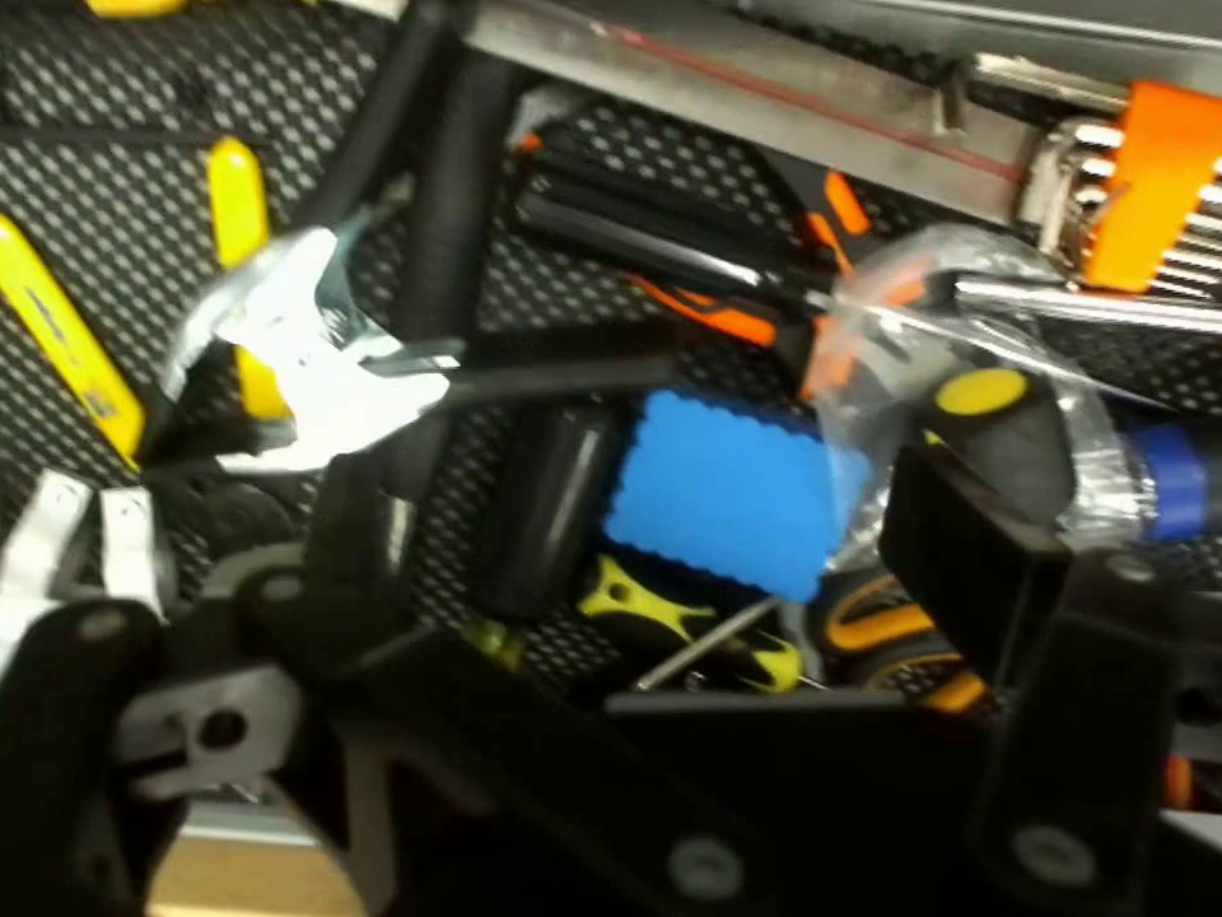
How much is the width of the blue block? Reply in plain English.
For the blue block, the width is 6.3 centimetres.
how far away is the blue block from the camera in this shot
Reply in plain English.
From the viewpoint of this photo, the blue block is 25.7 centimetres away.
